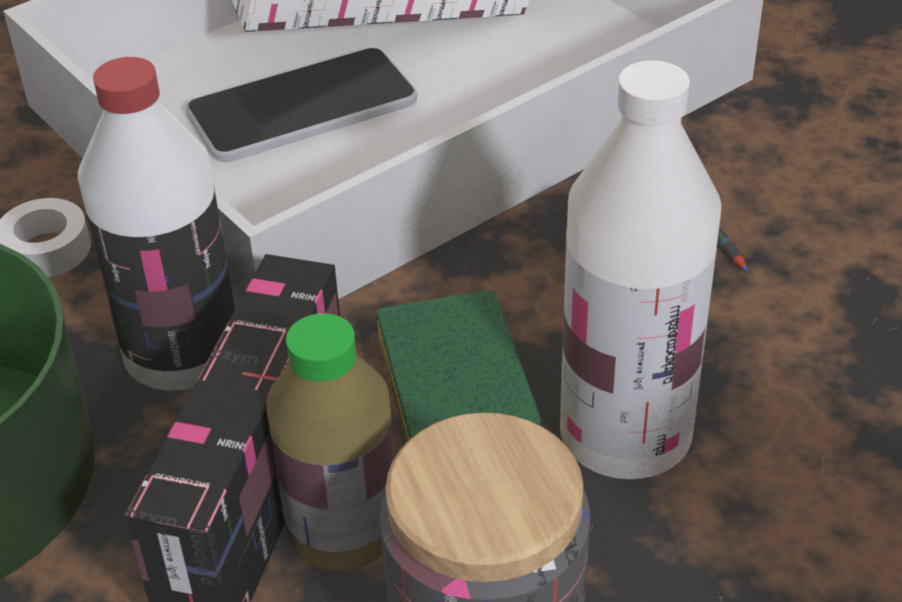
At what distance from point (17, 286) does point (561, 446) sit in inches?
12.48

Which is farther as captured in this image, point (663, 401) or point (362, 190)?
point (362, 190)

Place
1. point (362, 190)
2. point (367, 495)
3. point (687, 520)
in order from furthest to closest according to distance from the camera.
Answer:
point (362, 190)
point (687, 520)
point (367, 495)

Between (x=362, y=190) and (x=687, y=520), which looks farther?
(x=362, y=190)

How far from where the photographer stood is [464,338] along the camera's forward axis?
80.0cm

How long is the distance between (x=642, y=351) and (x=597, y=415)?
5.3cm

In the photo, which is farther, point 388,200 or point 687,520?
point 388,200

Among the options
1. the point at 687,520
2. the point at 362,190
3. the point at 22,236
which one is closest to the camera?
the point at 687,520

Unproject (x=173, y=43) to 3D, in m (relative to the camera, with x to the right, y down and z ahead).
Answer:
(-0.200, -0.185, 1.057)

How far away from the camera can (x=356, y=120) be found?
3.222 ft

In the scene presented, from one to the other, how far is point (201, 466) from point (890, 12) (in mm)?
666

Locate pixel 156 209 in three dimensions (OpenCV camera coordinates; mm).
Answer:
(-145, -45, 726)

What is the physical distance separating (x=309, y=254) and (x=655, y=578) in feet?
0.872

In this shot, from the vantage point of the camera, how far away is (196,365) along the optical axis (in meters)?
0.801

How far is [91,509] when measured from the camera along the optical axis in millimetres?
750

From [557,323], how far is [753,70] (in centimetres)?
28.2

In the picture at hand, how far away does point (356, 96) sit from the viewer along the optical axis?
3.261 feet

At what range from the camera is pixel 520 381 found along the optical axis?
775mm

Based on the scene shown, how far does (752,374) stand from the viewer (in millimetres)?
808

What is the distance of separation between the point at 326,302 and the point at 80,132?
0.937 feet

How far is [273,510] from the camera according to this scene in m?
0.716

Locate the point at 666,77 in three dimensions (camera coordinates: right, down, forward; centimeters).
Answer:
(9.3, -9.6, 63.2)

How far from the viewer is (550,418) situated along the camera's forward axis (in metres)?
0.788
